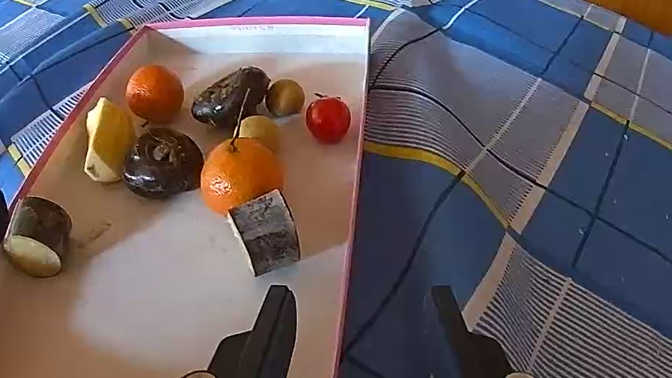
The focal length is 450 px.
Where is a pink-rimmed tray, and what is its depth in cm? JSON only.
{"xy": [154, 282], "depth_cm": 20.0}
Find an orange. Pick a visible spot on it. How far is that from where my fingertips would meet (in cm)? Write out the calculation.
Where the fingertips would meet: at (362, 301), depth ≈ 12.9 cm
Orange: at (244, 170), depth ≈ 20.8 cm
Ahead = object depth − fingertip depth = 20.8 − 12.9 = 7.9 cm
Right of the fingertips ≈ -5.5 cm
Down from the fingertips ≈ -4.0 cm
Total distance = √(ahead² + right² + down²) = √(7.9² + (-5.5)² + (-4.0)²) = 10.4 cm
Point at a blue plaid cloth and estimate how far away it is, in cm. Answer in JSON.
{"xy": [626, 213], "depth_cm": 24.1}
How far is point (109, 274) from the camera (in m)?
0.201
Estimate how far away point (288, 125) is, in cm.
27.7
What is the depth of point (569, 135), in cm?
28.7
